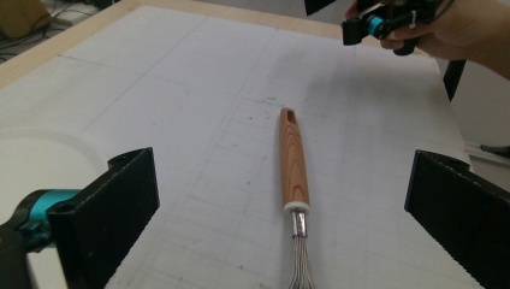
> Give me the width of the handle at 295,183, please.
About 1.9 cm
